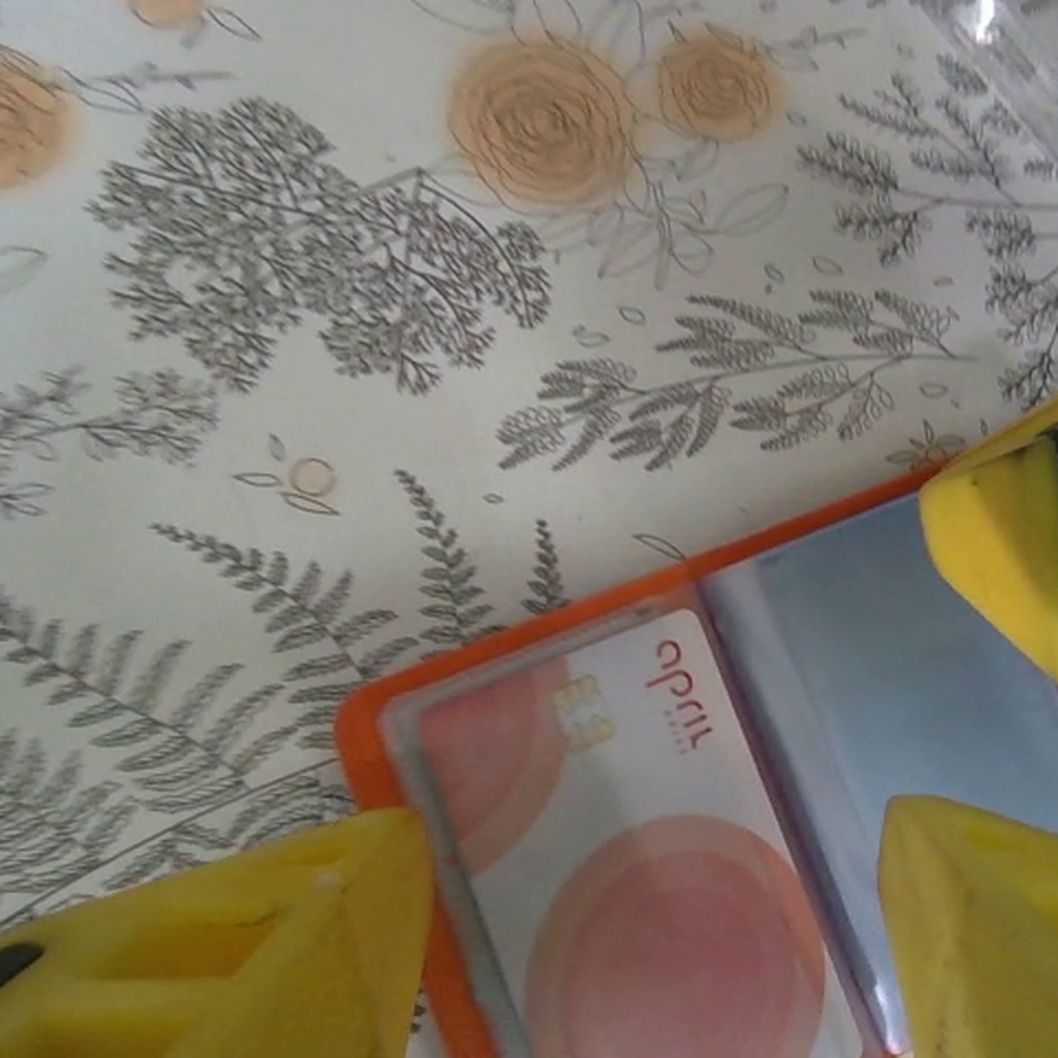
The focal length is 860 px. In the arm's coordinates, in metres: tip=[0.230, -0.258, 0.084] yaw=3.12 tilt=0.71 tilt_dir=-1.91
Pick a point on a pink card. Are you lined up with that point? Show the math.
Pink card: at (649, 915)
Spot straight below the gripper: (561, 794)
Gap right in the picture ≈ 0.015 m
Gap up in the picture ≈ -0.022 m
Picture right, in the arm's axes = (cos(yaw), sin(yaw)) = (cos(3.12), sin(3.12)) = (-1.000, 0.022)
Picture up, in the arm's axes = (-sin(yaw), cos(yaw)) = (-0.022, -1.000)
Move = gap right × picture right + gap up × picture up = 0.015 × (-1.000, 0.022) + (-0.022) × (-0.022, -1.000) = (-0.015, 0.022) m
Target = tip + move = (0.230, -0.258) + (-0.015, 0.022) = (0.215, -0.236) m
Length of the move = √((-0.015)² + 0.022²) = 0.027 m
Lined up (within 0.02 m)? 0.027 ≥ 0.02, so no
